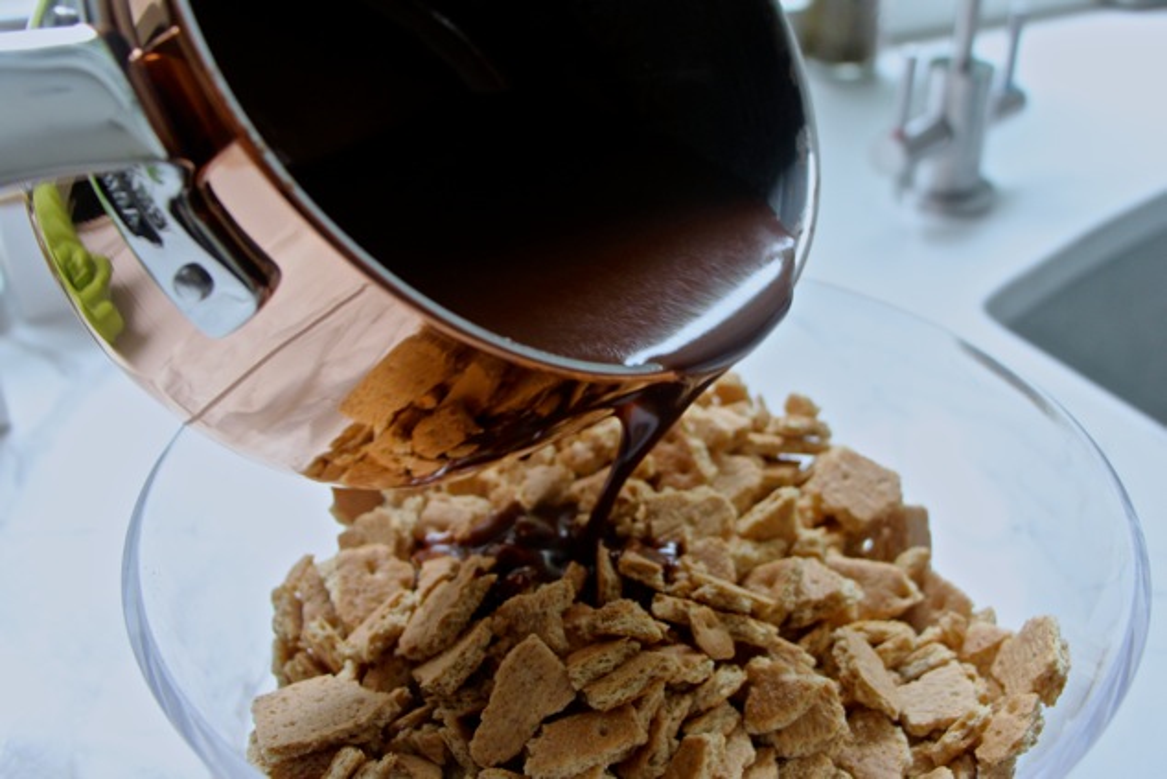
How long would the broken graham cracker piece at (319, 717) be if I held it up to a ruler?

Around 3.4 cm long.

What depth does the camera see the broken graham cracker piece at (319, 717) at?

Close to 48.4 cm.

